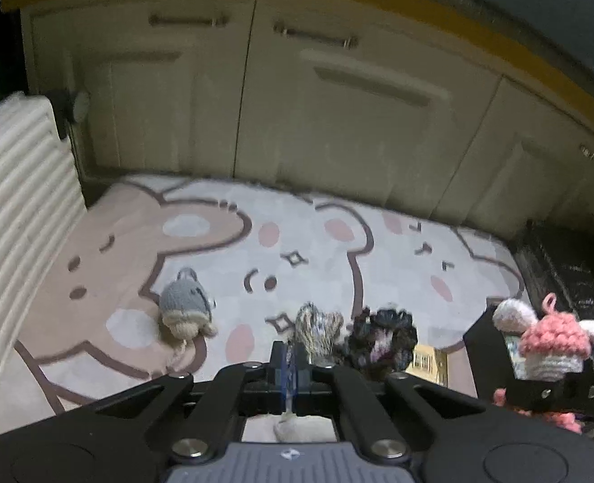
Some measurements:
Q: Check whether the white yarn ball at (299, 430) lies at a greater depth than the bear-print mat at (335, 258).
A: No.
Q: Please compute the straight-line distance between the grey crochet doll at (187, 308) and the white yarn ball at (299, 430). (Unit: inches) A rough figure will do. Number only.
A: 6
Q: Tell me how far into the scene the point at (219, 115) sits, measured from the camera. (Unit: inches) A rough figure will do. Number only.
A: 18
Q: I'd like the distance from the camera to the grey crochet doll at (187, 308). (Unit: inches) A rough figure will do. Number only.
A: 12
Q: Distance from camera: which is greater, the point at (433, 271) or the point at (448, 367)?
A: point at (433, 271)
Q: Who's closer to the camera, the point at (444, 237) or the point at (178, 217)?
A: point at (178, 217)
